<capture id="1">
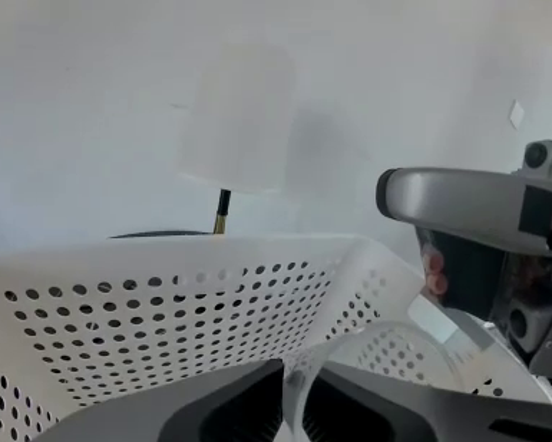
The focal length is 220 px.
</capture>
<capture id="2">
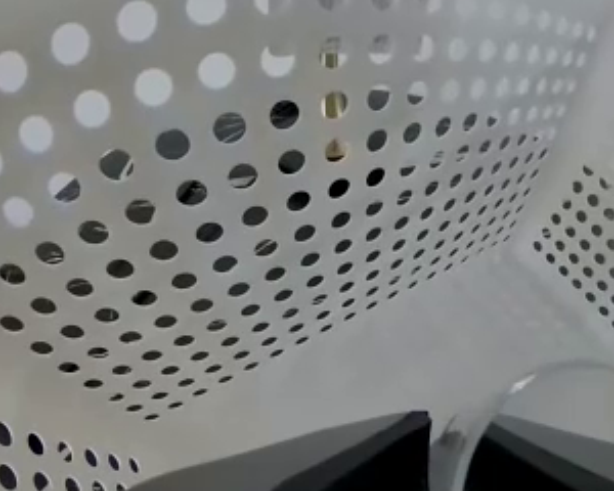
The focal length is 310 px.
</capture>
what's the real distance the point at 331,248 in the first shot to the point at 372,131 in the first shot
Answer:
It comes to 17.8 inches.
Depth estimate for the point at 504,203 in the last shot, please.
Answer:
About 6.3 inches.
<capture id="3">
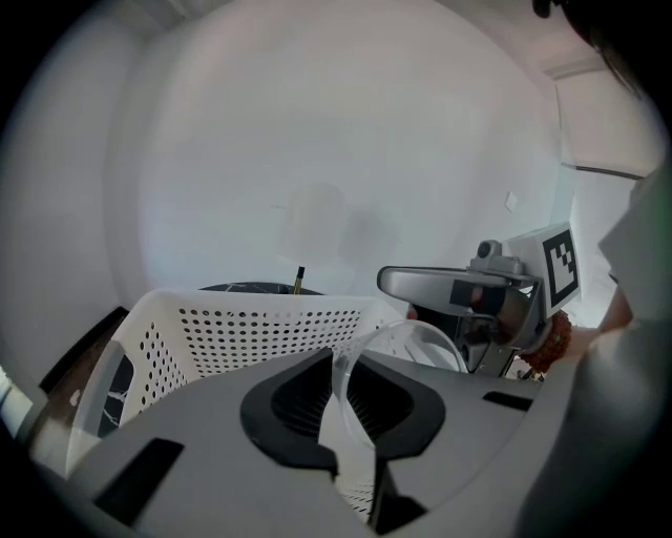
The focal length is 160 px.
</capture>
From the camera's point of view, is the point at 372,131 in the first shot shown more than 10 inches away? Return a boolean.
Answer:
true
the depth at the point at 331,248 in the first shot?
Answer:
Approximately 7.7 inches.
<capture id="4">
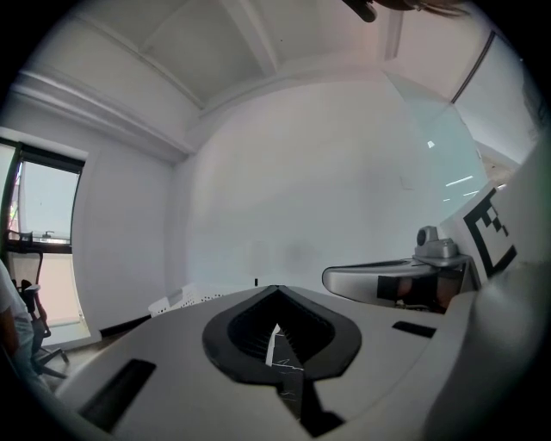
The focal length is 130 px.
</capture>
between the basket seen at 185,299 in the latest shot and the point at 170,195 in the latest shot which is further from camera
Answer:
The point at 170,195 in the latest shot is further away.
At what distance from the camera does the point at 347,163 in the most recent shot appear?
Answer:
The point at 347,163 in the most recent shot sits about 28.5 inches away.
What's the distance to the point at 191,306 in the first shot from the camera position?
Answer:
Close to 5.7 inches.
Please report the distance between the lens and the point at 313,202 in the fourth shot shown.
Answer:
I'd estimate 30.5 inches.
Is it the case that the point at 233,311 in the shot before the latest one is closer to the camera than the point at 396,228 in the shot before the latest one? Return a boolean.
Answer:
true
